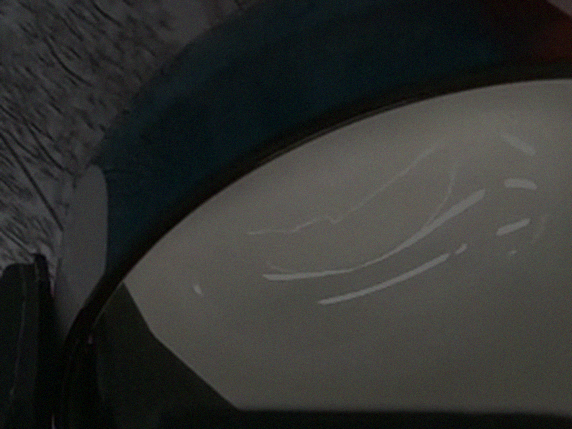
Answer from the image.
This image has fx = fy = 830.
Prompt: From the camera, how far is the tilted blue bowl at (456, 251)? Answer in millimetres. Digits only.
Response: 179

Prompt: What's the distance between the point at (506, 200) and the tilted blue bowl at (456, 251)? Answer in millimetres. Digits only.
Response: 14

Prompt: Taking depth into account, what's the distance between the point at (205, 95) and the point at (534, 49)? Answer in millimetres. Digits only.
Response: 39

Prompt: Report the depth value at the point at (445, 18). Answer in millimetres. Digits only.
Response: 108

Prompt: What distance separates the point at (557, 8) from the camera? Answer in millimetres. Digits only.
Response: 116

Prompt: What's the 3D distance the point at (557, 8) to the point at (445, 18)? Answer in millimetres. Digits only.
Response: 17

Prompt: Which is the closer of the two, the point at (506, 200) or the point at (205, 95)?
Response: point at (205, 95)

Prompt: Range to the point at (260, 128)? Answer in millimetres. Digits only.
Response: 99

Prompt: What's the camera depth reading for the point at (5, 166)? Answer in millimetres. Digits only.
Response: 159

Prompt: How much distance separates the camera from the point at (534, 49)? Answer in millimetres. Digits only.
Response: 106

